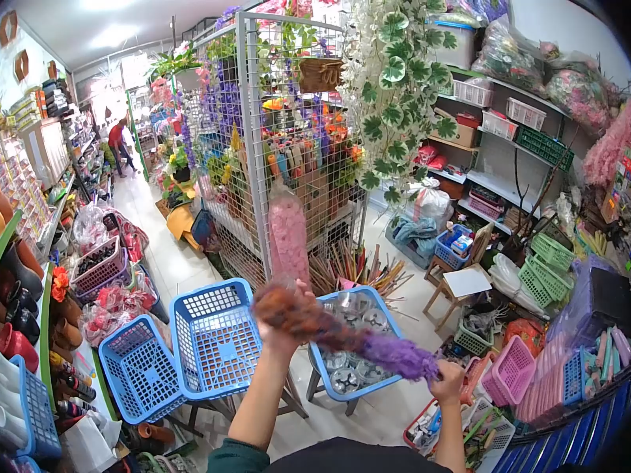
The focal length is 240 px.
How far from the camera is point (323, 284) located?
128.5cm

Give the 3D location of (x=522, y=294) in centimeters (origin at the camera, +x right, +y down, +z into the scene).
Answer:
(146.3, 40.7, 119.1)

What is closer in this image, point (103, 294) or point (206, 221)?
point (103, 294)

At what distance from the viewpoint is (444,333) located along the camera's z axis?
5.105 ft

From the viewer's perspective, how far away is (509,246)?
1.63 metres

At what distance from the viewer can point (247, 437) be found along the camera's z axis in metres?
0.30

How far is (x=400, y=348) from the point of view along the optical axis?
36.9 centimetres

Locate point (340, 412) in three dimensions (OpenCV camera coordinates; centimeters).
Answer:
(16.6, 104.6, 115.7)

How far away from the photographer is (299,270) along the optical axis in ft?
3.46

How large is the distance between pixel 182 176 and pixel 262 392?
2.15m

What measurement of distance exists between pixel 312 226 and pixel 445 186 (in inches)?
63.78

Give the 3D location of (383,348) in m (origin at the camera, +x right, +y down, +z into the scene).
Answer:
(0.115, 0.185, 0.359)

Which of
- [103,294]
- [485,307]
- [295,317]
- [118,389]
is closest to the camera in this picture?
[295,317]

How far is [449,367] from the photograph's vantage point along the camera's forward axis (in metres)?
0.36

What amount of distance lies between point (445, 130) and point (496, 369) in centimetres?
118.5

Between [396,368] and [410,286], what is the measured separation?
6.109 feet

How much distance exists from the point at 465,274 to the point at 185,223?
8.150ft

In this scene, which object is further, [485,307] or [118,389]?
[485,307]

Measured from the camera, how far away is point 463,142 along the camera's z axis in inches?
70.35

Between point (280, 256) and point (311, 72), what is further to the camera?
point (280, 256)

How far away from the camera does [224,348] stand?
76.0cm

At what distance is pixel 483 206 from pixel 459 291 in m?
1.19

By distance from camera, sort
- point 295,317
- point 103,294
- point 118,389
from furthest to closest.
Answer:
1. point 103,294
2. point 118,389
3. point 295,317
